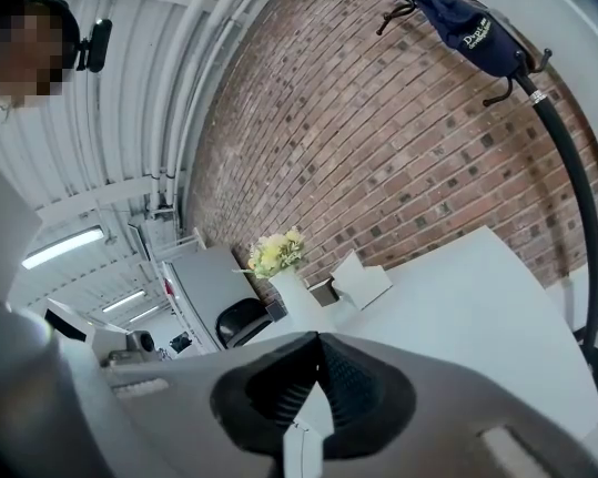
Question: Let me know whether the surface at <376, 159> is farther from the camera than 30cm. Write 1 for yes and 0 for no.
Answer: 1

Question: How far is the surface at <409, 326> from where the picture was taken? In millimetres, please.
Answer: 287

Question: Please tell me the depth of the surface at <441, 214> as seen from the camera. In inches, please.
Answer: 19.9

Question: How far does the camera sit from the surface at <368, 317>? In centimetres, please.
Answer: 42.8

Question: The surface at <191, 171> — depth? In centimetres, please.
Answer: 183.0

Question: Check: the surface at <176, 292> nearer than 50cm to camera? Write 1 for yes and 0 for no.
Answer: 0

